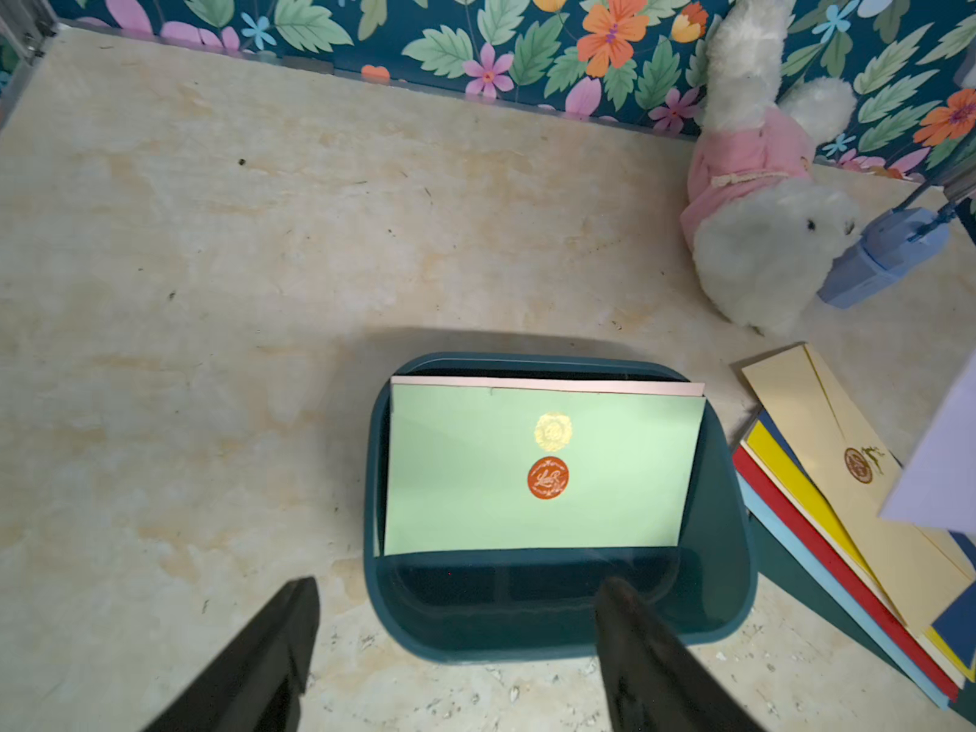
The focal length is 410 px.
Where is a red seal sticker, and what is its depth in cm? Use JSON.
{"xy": [549, 471], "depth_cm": 26.7}
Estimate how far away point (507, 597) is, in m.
0.28
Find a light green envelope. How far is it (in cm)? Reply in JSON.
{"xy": [463, 448], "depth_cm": 25.3}
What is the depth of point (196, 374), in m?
0.30
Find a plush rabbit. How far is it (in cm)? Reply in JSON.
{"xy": [768, 227], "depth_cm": 34.0}
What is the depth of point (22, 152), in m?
0.34
